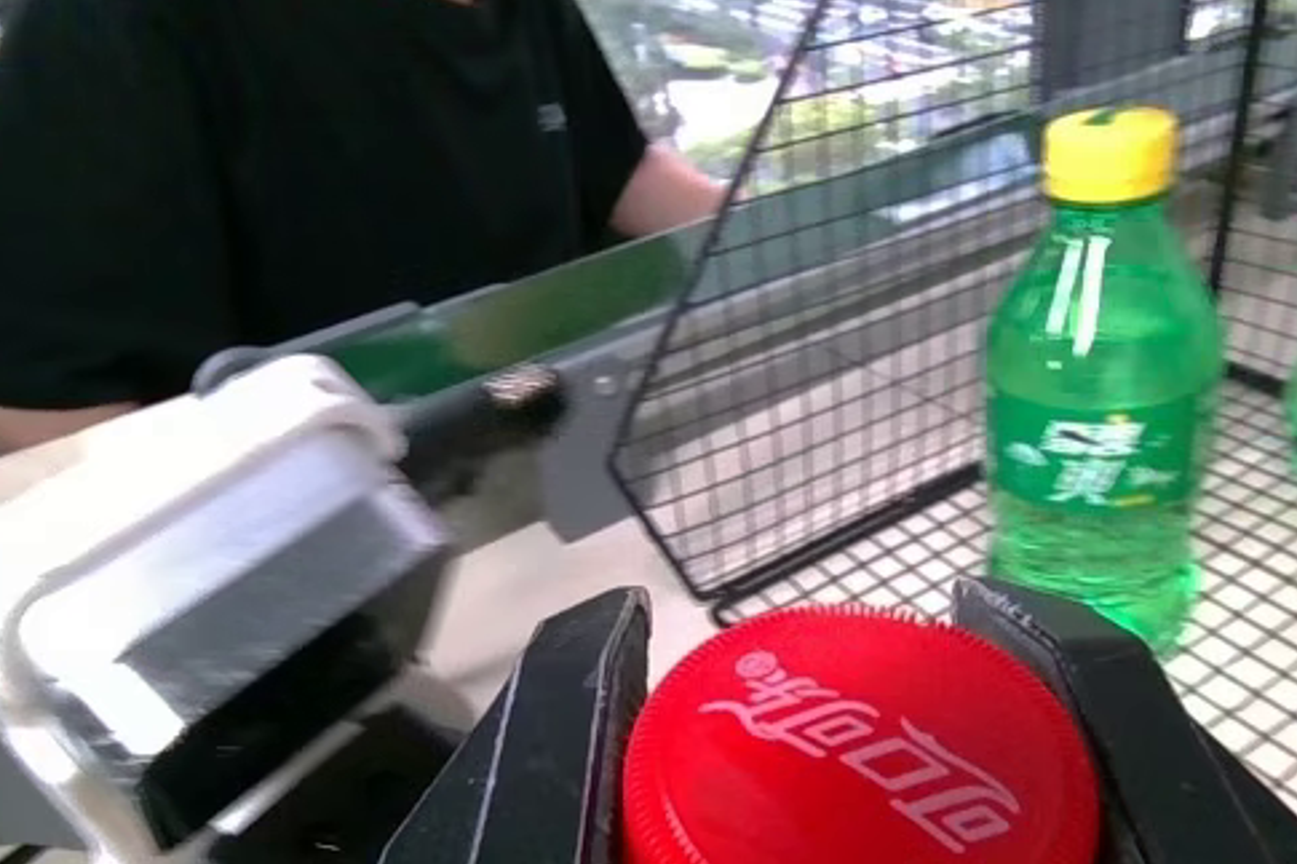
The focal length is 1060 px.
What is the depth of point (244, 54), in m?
0.603
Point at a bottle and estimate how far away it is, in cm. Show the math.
Position in the image: (1108, 335)
Opposite edges: (988, 379), (1220, 379)
Size in the image = 1220 - 988 = 232 px
True size ≈ 5.6 cm
Depth = focal length · true size / size in the image = 1060 · 5.6 / 232 = 25.6 cm
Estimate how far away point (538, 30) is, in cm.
78.3
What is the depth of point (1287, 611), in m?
0.328
